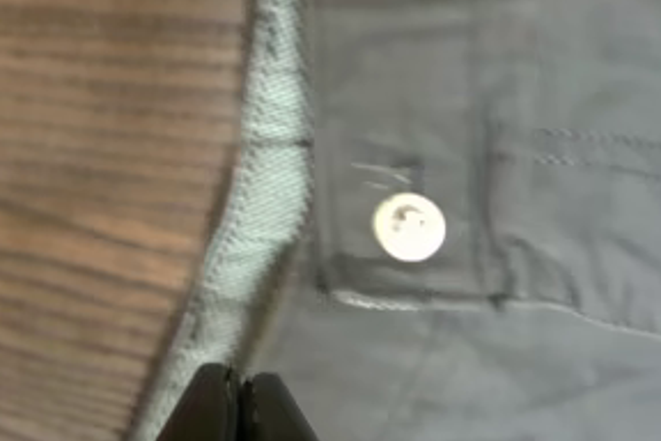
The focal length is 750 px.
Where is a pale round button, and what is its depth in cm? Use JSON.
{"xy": [407, 217], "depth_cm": 18.1}
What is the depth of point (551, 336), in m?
0.185
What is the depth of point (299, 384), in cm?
18.3
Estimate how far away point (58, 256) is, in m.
0.178
